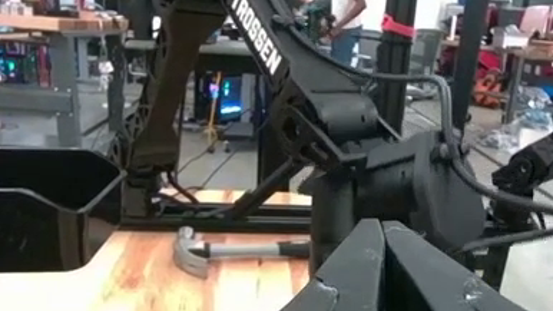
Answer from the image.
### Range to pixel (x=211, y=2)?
Approximately 482 millimetres.

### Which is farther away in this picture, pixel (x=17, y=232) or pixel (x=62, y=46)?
Pixel (x=62, y=46).

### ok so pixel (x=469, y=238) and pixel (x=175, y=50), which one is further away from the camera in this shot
Pixel (x=175, y=50).

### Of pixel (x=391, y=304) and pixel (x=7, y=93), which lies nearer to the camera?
Pixel (x=391, y=304).

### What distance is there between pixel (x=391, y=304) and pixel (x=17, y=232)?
Approximately 272 millimetres.

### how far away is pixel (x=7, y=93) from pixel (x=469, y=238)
Approximately 2309 millimetres.

